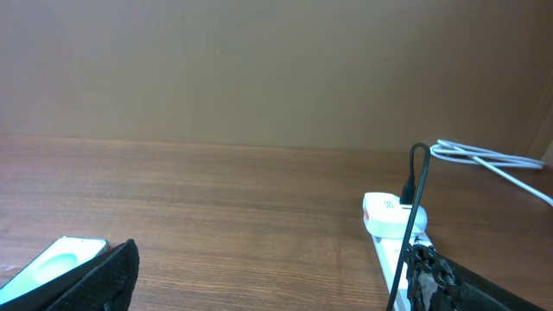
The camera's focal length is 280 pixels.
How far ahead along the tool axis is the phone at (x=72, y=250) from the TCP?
~18.0 cm.
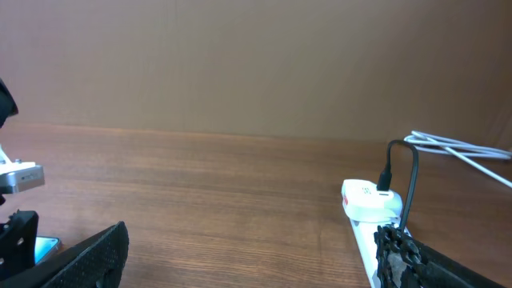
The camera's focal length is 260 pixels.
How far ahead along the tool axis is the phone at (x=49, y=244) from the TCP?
~15.7 cm.
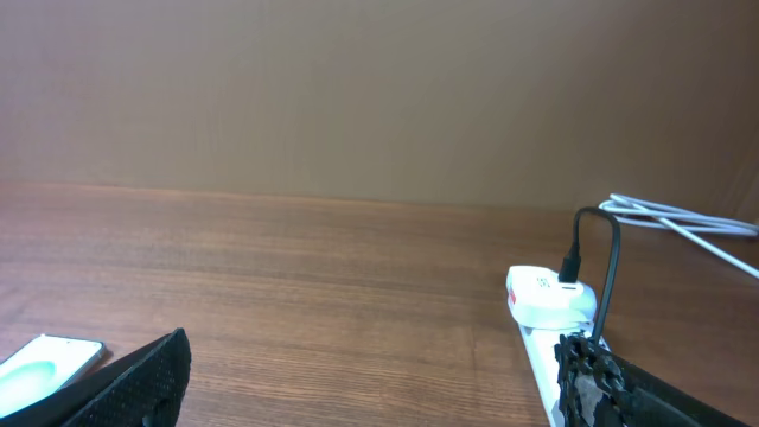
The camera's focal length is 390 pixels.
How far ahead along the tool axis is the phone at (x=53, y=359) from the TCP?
~16.2 cm.
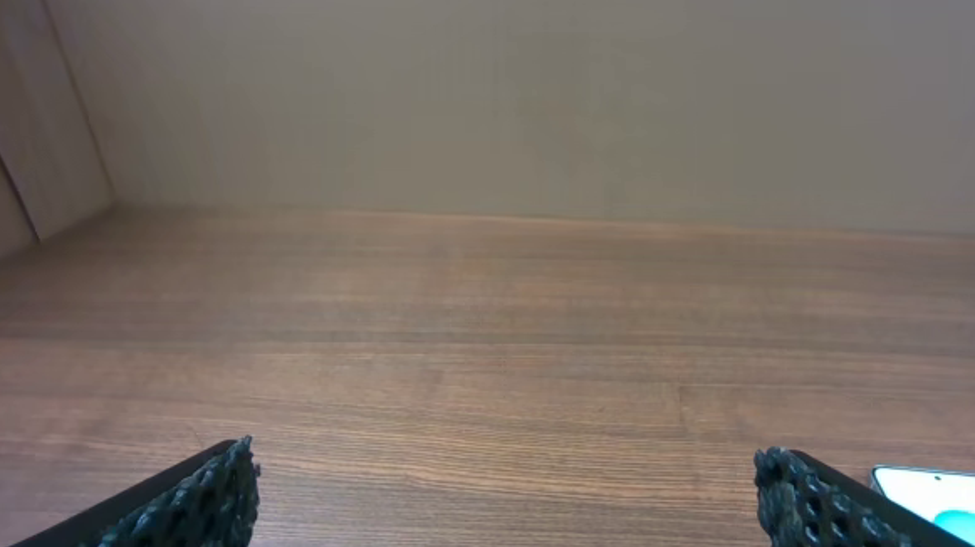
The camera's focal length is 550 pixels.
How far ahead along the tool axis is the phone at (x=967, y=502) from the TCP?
~13.5 cm.
